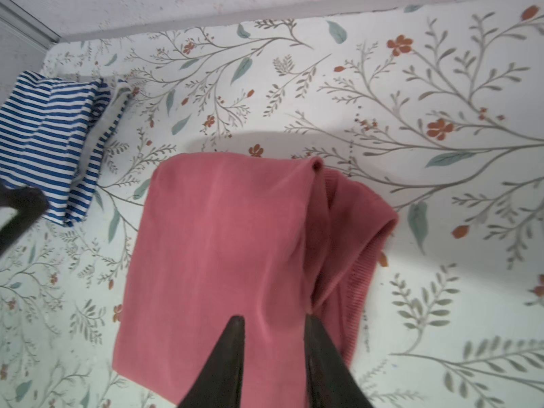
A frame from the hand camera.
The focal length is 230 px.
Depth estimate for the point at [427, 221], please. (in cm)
I'd estimate 15.7 cm.
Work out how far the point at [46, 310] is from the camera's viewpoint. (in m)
0.291 m, roughly.
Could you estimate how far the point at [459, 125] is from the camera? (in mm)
It's about 160 mm away.
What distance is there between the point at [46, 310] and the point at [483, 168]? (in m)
0.472 m or so.
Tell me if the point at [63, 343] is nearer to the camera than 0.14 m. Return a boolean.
false
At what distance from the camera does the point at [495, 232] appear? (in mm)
142 mm.
